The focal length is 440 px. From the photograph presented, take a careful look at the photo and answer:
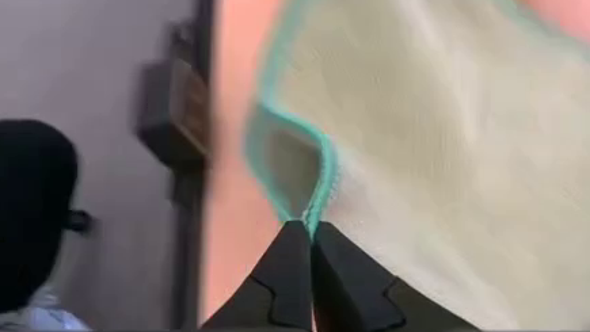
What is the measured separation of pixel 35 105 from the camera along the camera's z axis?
51.28 inches

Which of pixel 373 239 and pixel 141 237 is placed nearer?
pixel 373 239

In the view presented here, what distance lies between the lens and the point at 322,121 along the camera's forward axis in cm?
24.9

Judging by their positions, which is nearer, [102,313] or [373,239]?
[373,239]

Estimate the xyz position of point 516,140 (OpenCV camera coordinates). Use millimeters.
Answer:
(117, -14, 237)

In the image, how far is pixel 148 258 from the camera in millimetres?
1042

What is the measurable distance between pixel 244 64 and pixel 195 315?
162 millimetres

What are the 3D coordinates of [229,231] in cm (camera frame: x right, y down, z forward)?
(-3.6, 3.6, 24.1)

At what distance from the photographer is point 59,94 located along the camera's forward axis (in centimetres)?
130.6

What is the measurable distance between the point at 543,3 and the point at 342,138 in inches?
6.21

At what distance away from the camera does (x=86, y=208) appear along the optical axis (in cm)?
112.3

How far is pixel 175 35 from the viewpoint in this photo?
0.27 meters

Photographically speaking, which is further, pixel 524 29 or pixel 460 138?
pixel 524 29

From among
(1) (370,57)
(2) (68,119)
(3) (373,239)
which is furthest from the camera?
(2) (68,119)

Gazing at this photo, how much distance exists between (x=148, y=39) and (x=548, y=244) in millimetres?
1335

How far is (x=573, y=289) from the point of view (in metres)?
0.20

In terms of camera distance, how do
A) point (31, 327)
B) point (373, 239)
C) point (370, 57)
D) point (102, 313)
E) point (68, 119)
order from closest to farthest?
point (373, 239) < point (370, 57) < point (31, 327) < point (102, 313) < point (68, 119)

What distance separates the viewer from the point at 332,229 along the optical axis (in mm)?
101

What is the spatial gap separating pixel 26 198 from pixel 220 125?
49.7 centimetres

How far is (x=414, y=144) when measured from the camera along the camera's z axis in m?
0.24

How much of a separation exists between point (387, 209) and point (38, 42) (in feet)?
5.10

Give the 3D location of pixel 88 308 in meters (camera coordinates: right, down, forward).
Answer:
(-0.483, 0.334, 1.010)
